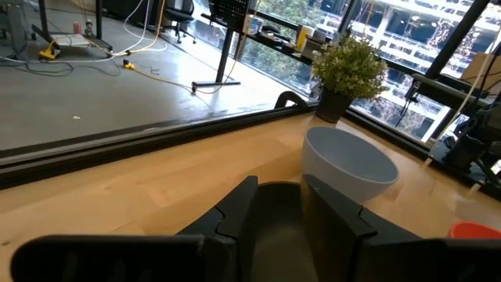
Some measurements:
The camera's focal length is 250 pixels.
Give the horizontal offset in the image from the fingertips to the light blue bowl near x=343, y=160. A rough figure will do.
Right by 6 inches
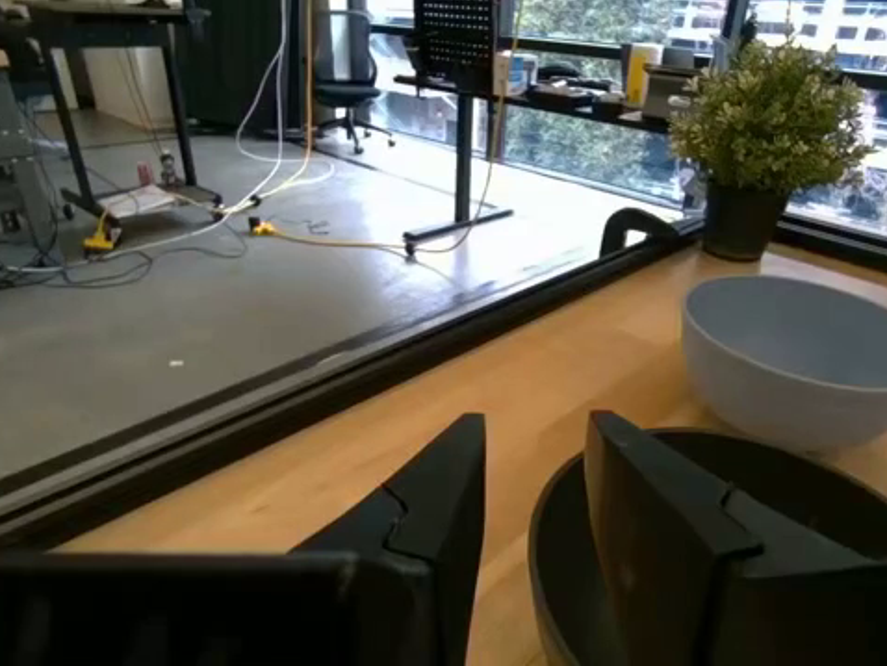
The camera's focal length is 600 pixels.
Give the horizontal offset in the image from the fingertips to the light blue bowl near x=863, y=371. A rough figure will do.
Right by 10 inches
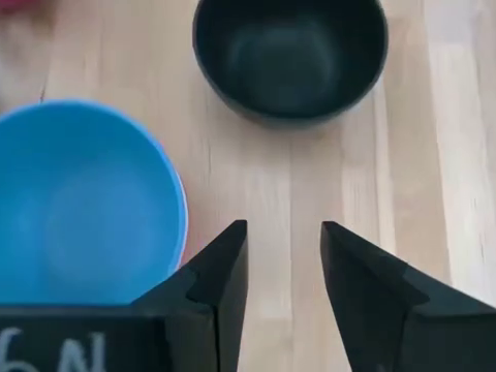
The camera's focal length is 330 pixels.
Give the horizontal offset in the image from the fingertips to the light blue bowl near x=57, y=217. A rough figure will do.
Left by 6 inches
